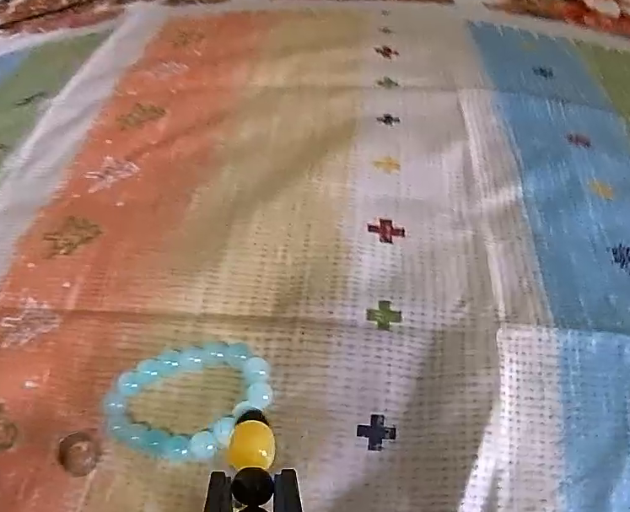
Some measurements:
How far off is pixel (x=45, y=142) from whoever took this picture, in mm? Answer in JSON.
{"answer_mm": 391}
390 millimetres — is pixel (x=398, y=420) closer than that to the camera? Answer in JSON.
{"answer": true}
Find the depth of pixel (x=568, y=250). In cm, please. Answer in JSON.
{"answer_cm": 27.1}
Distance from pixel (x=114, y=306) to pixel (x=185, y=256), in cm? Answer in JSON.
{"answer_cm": 4.8}
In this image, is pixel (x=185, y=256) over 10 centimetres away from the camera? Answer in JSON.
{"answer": true}
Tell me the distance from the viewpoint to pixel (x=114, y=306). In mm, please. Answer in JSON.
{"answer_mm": 262}
